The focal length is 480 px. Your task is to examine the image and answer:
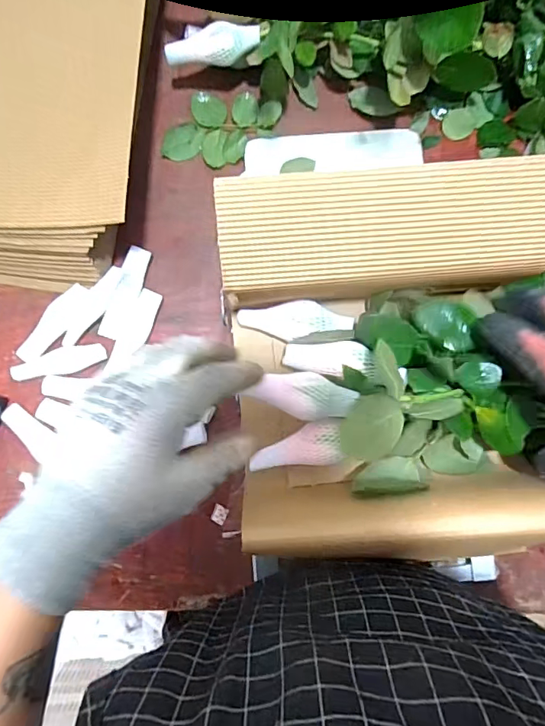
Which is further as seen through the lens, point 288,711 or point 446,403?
point 446,403

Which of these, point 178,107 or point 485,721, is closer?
point 485,721

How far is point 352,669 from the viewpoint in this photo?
0.653ft

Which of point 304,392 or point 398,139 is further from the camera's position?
point 398,139

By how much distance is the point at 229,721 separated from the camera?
18.2 centimetres

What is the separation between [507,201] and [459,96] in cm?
25.9

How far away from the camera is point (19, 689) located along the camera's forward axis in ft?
0.739

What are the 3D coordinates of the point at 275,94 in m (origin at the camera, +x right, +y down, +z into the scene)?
(0.003, -0.265, 0.472)

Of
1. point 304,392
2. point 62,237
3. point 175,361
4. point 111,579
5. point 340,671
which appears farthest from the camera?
point 111,579

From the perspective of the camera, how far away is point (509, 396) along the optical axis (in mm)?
322

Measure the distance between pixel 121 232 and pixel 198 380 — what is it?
27.4 centimetres

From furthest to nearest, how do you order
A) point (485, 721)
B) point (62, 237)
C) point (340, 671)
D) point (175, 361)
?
1. point (62, 237)
2. point (175, 361)
3. point (340, 671)
4. point (485, 721)

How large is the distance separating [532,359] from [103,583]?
405mm

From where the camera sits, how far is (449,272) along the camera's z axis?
1.052 feet

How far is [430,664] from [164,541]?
0.991ft

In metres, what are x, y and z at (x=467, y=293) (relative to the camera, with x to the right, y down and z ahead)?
(0.137, -0.049, 0.337)

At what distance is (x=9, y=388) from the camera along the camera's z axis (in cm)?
45.5

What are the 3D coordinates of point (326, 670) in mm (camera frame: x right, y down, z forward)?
(22, 126, 196)

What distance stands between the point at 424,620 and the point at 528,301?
200 millimetres

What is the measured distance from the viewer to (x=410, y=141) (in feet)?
1.548

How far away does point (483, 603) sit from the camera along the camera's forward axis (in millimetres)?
287

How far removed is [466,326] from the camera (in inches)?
13.03

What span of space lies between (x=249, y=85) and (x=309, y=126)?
0.244 ft
